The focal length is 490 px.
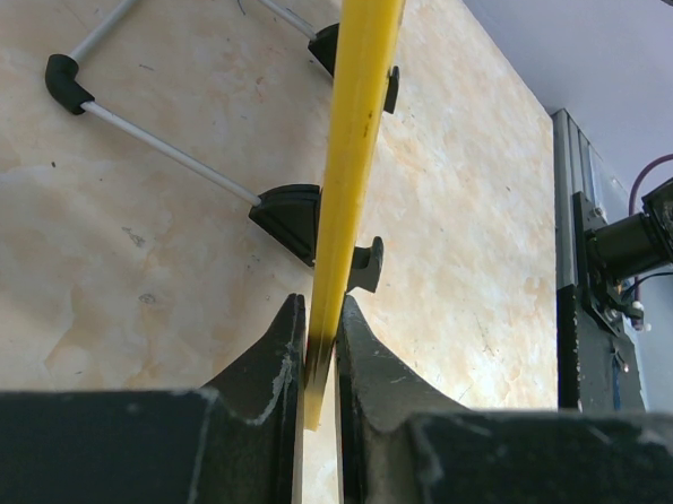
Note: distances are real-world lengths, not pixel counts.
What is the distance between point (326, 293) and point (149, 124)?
0.15m

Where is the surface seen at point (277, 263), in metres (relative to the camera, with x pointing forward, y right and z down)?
(0.237, -0.029, 0.006)

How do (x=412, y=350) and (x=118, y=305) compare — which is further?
(x=412, y=350)

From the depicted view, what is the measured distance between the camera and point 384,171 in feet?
1.11

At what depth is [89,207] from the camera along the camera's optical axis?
0.18 m

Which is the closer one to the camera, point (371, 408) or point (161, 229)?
point (371, 408)

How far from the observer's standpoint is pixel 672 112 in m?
0.74

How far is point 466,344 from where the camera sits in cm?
32.5

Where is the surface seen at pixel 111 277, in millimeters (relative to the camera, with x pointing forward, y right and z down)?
(177, -83, 9)

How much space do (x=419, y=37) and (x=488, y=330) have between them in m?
0.30

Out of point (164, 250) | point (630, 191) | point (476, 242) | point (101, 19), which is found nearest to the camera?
point (164, 250)

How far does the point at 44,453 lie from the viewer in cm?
3.2

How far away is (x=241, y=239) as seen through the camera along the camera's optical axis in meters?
0.23

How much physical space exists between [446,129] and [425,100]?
32 mm

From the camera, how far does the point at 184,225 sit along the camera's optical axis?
0.685 feet

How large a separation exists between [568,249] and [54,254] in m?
0.50

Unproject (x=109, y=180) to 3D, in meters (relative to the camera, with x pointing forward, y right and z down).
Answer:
(0.192, -0.091, -0.029)

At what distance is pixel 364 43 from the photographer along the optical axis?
61 mm

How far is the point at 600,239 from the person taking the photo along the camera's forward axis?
1.761ft

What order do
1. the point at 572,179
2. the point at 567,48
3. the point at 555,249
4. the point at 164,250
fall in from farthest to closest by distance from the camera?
the point at 567,48, the point at 572,179, the point at 555,249, the point at 164,250

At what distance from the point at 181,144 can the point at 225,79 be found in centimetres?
5.9

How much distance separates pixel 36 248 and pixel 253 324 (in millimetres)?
90

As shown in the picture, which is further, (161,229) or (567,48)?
(567,48)
